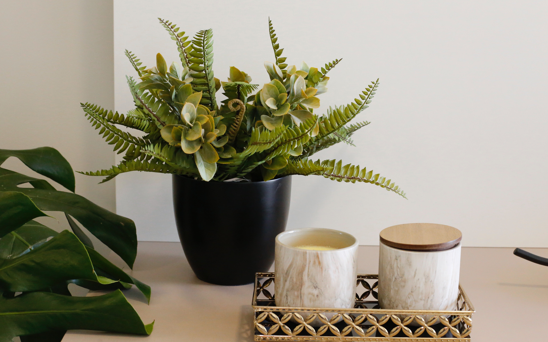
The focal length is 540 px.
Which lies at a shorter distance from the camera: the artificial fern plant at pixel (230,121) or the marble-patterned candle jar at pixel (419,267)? The marble-patterned candle jar.
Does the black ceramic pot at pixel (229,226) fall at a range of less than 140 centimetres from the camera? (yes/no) Yes.
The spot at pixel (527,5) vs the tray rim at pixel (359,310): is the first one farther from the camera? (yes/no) Yes.
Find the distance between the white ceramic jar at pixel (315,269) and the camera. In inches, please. About 22.3 inches.
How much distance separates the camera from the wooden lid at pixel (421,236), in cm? About 58.8 centimetres.
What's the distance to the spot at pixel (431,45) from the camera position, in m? About 0.881 metres.
